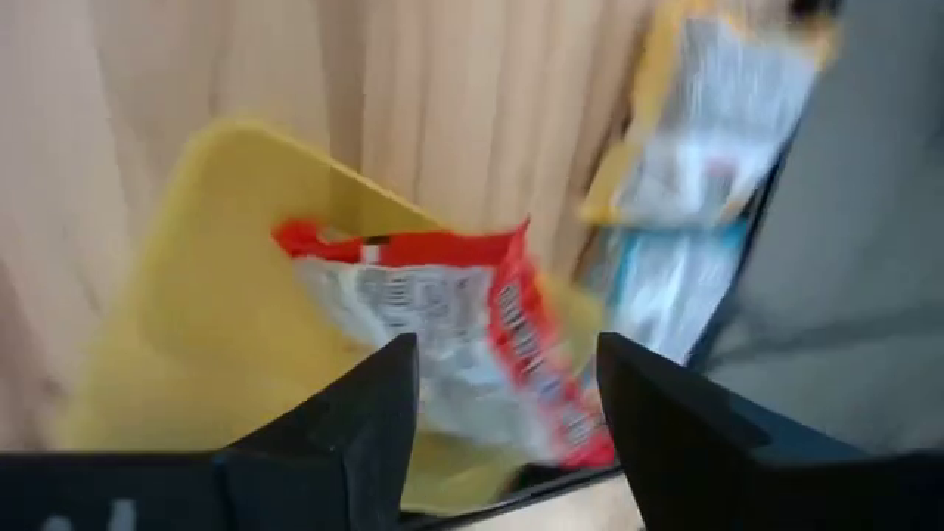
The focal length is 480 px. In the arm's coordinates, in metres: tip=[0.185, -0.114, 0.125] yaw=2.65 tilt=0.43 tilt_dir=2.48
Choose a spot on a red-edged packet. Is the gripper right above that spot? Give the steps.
Red-edged packet: pixel (441, 339)
Going straight down, the gripper lands at: (432, 261)
Error right in the picture: about 0.001 m
Error up in the picture: about -0.029 m
Picture right, in the arm's axes = (cos(yaw), sin(yaw)) = (cos(2.65), sin(2.65)) = (-0.882, 0.472)
Picture up, in the arm's axes = (-sin(yaw), cos(yaw)) = (-0.472, -0.882)
Move = error right * picture right + error up * picture up = 0.001 * (-0.882, 0.472) + (-0.029) * (-0.472, -0.882) = (0.013, 0.026) m
Target = tip + move = (0.185, -0.114) + (0.013, 0.026) = (0.198, -0.088) m
Distance to move = sqrt(0.013^2 + 0.026^2) = 0.029 m
Lined up (within 0.02 m)? 0.029 >= 0.02, so no
